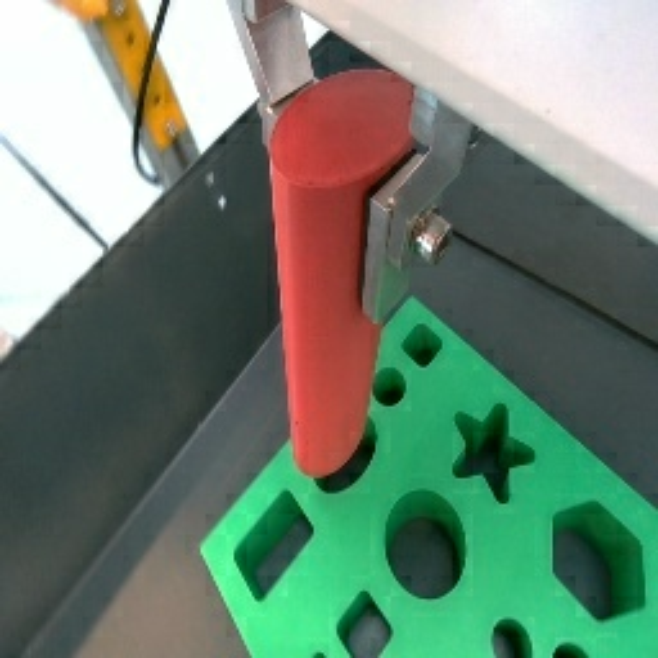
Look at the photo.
<question>What's the depth of the surface at <299, 625> in this frame? No need to be exact.</question>
<answer>The surface at <299, 625> sits about 257 millimeters away.</answer>
<question>what is distance of the surface at <533, 299> to the camera
No need to be exact.</question>
<answer>Estimated at 384 millimeters.</answer>
<question>So how far away from us is the surface at <579, 361> in this picture? No need to be exact.</question>
<answer>The surface at <579, 361> sits about 349 millimeters away.</answer>
<question>Depth to the surface at <129, 605>, please. No need to be exact.</question>
<answer>That's 332 millimeters.</answer>
<question>Guess how far the surface at <32, 425> is from the lens. No need to be exact.</question>
<answer>The camera is 298 millimeters from the surface at <32, 425>.</answer>
<question>If you measured straight from the surface at <376, 487> to the surface at <443, 343> with a ruler, what would you get? No need to be exact.</question>
<answer>About 105 millimeters apart.</answer>
